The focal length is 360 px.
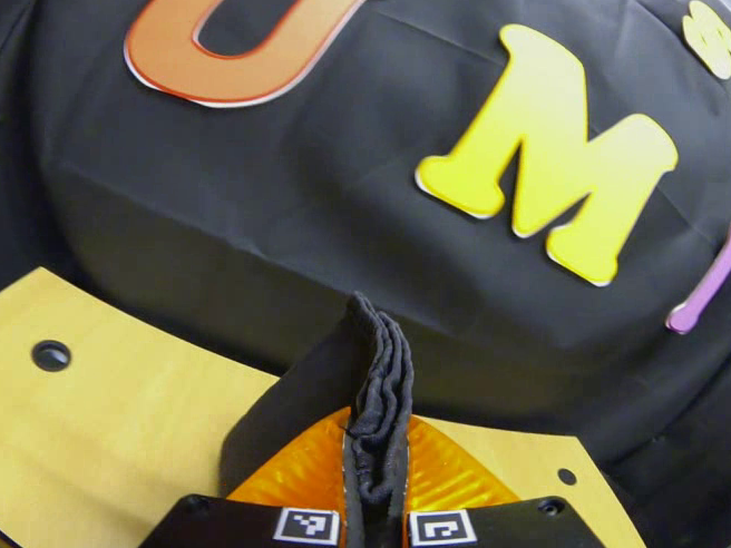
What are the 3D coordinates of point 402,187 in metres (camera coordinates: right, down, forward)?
(0.041, -0.110, 0.388)

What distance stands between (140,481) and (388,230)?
415 millimetres

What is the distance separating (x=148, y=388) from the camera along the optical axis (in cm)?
35.4

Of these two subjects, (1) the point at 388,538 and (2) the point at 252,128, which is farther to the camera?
(2) the point at 252,128

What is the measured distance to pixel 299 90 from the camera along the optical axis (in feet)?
1.103

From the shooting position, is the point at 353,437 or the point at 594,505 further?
the point at 594,505

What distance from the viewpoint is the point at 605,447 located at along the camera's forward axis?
678mm

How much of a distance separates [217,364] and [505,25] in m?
0.630

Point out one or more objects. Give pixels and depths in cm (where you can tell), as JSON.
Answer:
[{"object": "table", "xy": [51, 355]}, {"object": "light wooden tabletop", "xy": [108, 441], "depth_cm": 25.6}]

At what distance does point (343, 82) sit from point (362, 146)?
86 mm

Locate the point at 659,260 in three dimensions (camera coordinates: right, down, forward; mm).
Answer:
(457, -24, 418)

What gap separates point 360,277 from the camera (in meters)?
0.435

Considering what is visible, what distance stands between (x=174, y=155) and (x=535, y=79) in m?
0.442

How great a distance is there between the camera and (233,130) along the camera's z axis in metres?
0.349

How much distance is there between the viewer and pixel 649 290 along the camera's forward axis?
0.439m

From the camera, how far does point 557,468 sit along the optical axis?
1.643 ft

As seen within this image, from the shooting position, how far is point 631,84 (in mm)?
335

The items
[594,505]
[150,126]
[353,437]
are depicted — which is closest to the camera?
[353,437]
